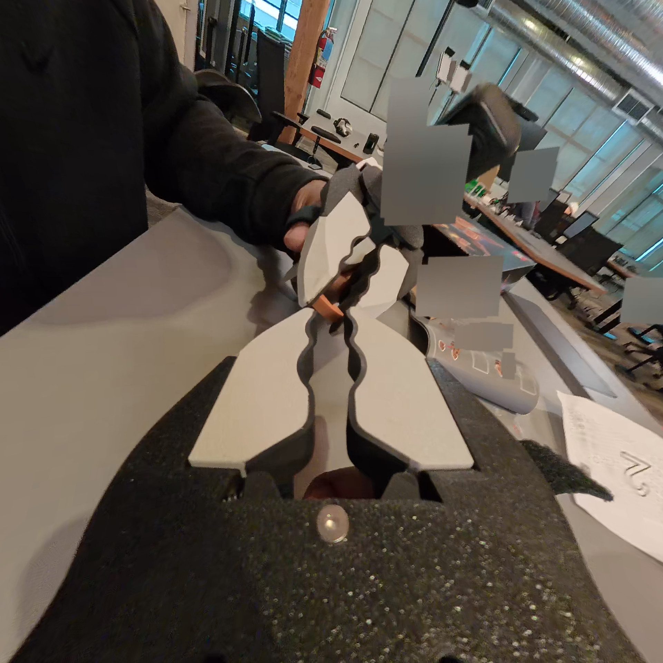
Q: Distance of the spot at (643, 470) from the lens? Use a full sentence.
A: The spot at (643, 470) has a depth from the camera of 11.5 in.
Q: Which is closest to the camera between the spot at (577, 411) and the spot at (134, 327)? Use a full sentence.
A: Between the spot at (577, 411) and the spot at (134, 327), the lens is nearest to the spot at (134, 327).
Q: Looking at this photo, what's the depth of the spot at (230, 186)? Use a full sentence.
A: Along the camera's viewing axis, the spot at (230, 186) is 11.9 in out.
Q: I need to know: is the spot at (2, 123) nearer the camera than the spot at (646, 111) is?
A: yes
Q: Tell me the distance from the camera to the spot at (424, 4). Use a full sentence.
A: The z-distance from the camera to the spot at (424, 4) is 175.0 in.
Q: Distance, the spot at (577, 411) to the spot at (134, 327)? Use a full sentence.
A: The real-world distance between the spot at (577, 411) and the spot at (134, 327) is approximately 17.7 in.
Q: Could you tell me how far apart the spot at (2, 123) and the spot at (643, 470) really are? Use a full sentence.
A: The straight-line distance between the spot at (2, 123) and the spot at (643, 470) is 22.5 in.
